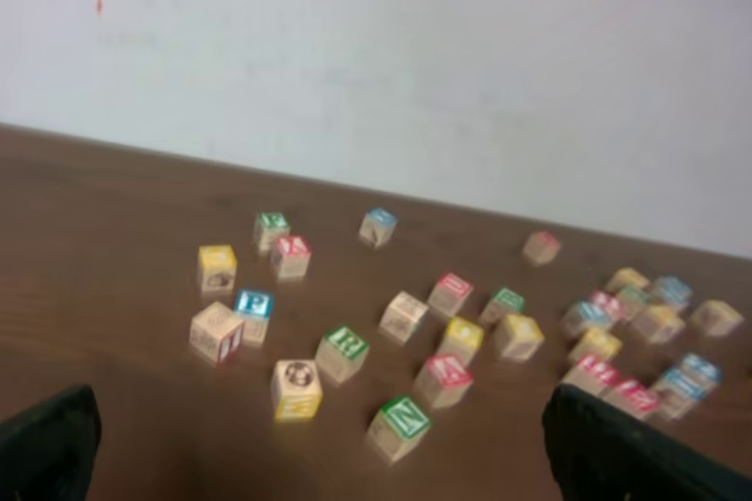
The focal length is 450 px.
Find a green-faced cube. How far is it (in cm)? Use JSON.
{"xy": [344, 348], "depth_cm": 36.3}
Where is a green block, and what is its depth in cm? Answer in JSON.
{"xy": [403, 412], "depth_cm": 32.7}
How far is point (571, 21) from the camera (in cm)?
54.5
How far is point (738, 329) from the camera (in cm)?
59.1
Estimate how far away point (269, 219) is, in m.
0.487
